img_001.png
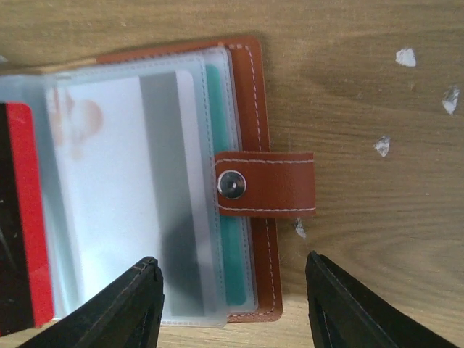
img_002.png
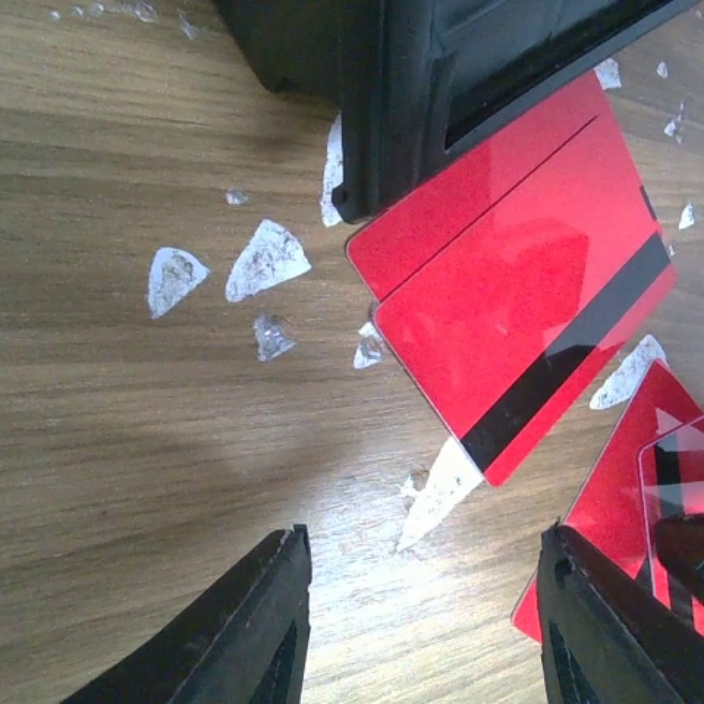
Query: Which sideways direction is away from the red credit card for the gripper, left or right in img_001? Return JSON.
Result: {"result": "right"}
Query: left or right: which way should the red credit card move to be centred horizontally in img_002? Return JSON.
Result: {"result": "left"}
